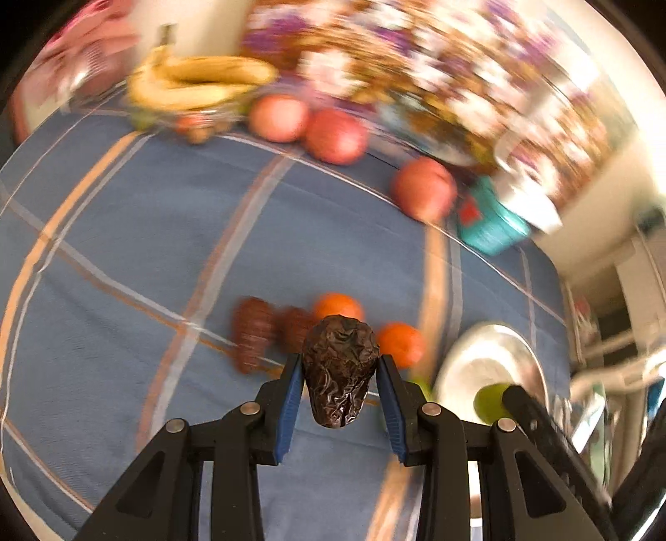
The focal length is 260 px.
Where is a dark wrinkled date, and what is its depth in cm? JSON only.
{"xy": [341, 350], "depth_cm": 10.2}
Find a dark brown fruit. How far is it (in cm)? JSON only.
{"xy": [253, 323], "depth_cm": 17.0}
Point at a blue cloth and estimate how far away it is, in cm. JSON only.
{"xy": [119, 322], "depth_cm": 15.1}
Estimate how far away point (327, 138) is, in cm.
25.7
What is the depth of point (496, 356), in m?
0.269
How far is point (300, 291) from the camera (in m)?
0.218
